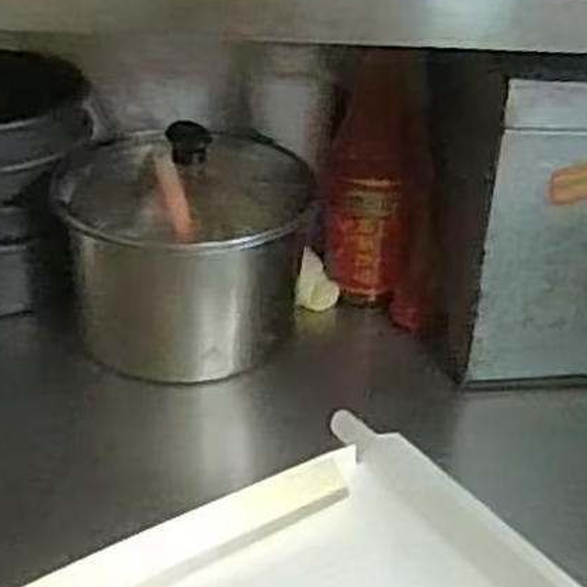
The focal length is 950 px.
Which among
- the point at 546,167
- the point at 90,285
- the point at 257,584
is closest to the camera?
the point at 257,584

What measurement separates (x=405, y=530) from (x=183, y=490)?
27.1 centimetres

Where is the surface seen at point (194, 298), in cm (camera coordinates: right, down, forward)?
(-7.5, 0.3, 74.4)

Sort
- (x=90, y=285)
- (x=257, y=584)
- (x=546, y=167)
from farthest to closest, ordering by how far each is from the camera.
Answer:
(x=90, y=285) → (x=546, y=167) → (x=257, y=584)

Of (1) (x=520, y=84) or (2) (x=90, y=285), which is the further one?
(2) (x=90, y=285)

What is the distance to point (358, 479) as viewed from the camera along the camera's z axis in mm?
607

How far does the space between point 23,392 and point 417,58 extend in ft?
1.329

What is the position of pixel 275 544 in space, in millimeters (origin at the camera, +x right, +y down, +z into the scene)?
(-9, 146, 570)

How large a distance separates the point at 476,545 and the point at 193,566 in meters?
0.165

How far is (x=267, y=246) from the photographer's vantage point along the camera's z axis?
0.706 meters

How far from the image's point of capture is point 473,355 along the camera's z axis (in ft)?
2.286

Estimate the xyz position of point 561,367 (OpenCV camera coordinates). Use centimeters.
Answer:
(20.2, 5.6, 70.5)

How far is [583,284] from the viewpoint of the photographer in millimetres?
673

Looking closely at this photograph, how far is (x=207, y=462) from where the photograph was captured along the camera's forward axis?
805 mm

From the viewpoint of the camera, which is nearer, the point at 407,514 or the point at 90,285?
the point at 407,514

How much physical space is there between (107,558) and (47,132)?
0.319 metres

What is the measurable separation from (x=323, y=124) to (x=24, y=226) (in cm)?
24.7

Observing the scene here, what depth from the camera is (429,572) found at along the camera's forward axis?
1.834 ft

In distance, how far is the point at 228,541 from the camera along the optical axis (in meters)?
0.569

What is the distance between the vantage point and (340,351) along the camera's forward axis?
833 mm

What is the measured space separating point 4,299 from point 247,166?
0.215 m

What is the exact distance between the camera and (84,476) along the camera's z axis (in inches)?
30.35

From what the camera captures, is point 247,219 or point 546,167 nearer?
point 546,167
